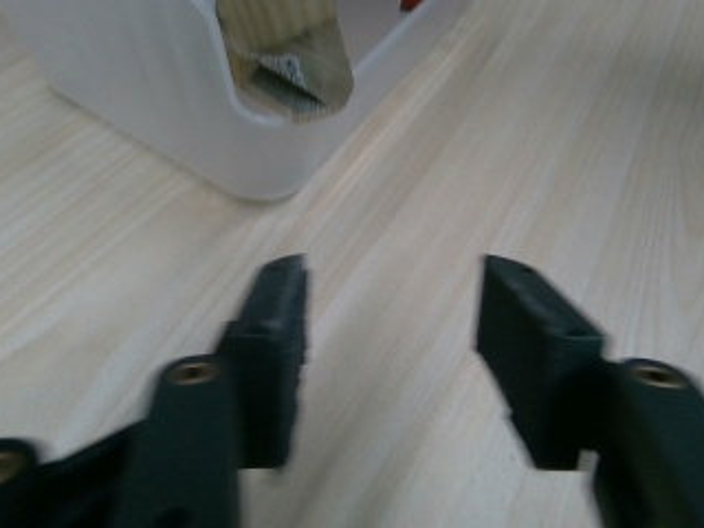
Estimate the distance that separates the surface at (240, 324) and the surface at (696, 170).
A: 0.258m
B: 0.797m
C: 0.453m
A
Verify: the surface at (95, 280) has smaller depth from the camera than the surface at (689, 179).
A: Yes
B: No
A
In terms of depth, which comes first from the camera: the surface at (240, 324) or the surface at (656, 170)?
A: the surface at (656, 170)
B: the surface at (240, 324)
B
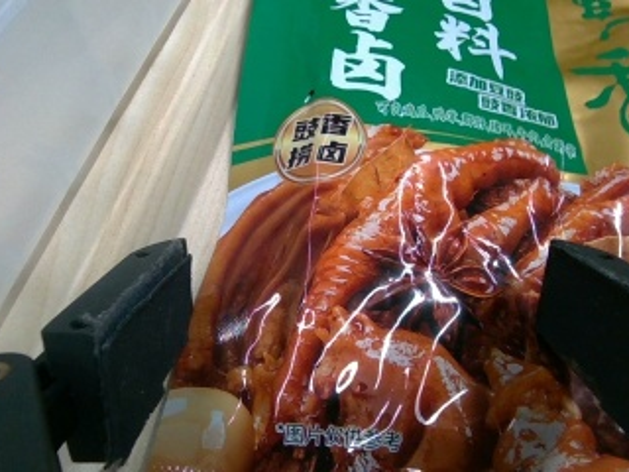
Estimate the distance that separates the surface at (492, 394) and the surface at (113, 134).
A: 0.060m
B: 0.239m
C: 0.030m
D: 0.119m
D
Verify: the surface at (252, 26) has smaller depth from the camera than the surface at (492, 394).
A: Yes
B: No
B
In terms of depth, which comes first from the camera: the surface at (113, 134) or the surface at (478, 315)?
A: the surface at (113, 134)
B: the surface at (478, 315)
B
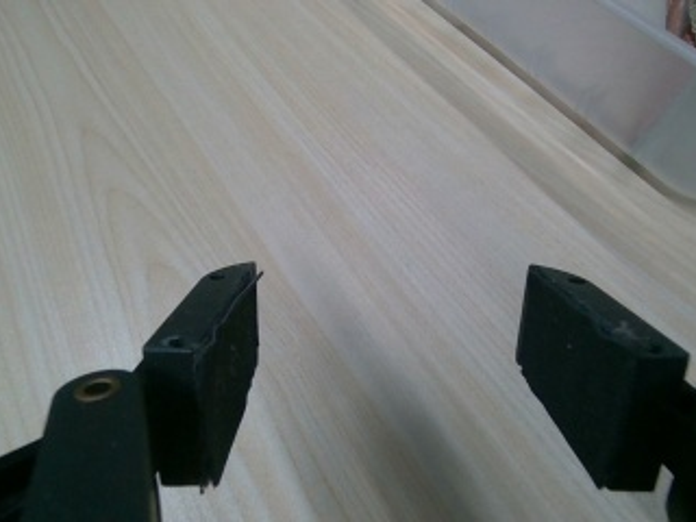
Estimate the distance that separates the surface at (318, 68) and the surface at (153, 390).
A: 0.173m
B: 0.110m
A
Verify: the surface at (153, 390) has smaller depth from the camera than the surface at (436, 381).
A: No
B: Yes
B
